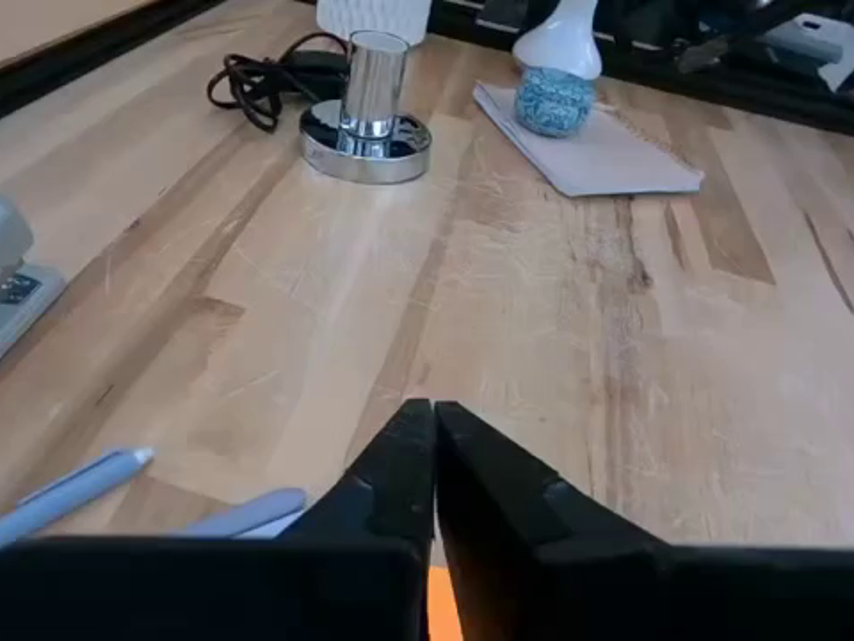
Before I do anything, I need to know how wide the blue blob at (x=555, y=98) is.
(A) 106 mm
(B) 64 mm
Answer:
B
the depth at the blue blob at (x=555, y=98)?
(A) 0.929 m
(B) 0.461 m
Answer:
B
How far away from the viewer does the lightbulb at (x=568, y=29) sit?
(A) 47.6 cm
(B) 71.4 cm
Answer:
A
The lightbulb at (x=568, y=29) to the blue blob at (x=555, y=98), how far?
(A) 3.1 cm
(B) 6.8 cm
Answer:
B
